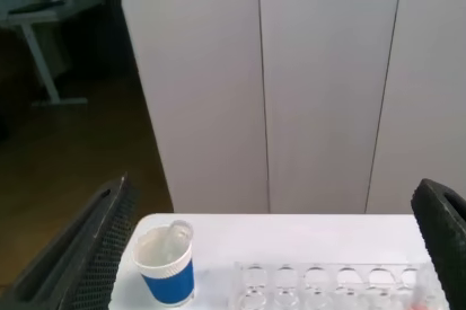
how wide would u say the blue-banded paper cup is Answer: roughly 0.069 meters
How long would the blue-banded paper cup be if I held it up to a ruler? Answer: roughly 0.103 meters
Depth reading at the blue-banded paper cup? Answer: roughly 0.464 meters
